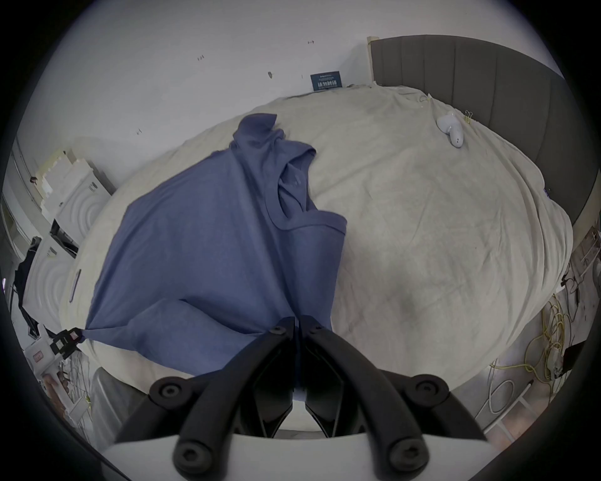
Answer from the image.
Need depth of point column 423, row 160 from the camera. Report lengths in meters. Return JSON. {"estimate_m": 0.234}
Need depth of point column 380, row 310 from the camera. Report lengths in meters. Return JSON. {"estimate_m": 0.141}
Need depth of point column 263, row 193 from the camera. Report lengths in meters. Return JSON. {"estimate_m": 0.246}
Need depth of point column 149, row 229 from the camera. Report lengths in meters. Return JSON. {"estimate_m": 0.297}
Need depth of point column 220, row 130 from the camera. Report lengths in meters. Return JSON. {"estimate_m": 0.640}
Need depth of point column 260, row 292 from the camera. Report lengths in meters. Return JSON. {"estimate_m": 0.174}
